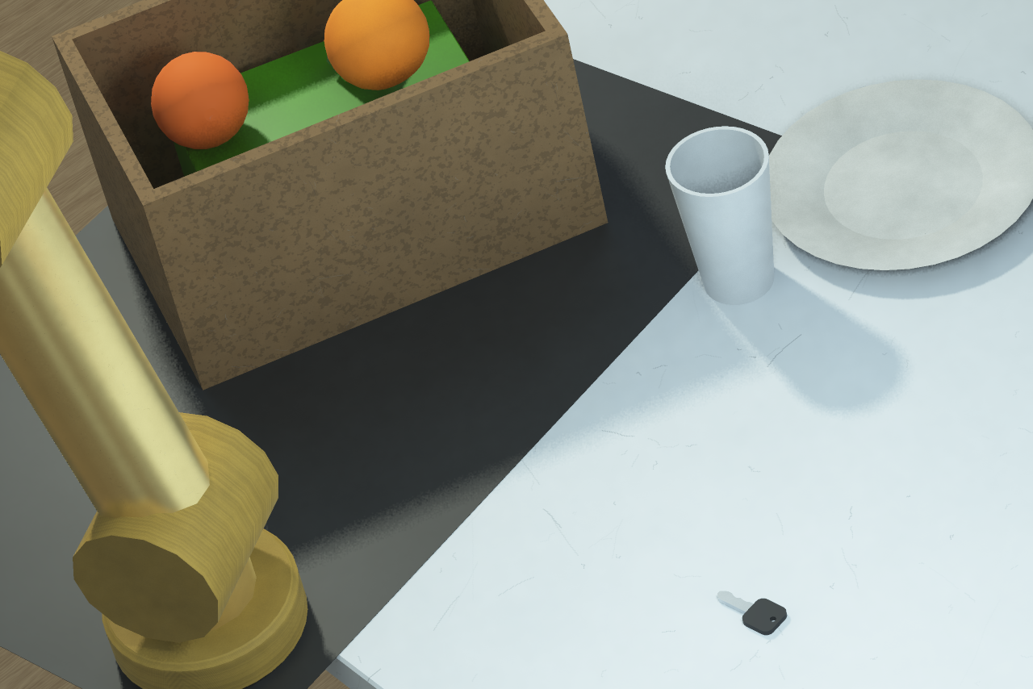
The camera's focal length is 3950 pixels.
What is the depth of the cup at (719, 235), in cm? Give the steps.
Physical size ≈ 11.9 cm
Edge pixels: (715, 127), (723, 302)
Size in the image = √((723 - 715)² + (302 - 127)²) = 175 px
Depth = focal length × physical size / size in the image = 3950 × 11.9 / 175 = 268.6 cm
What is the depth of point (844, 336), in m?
2.586
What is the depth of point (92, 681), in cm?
248.3
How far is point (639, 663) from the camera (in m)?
2.416
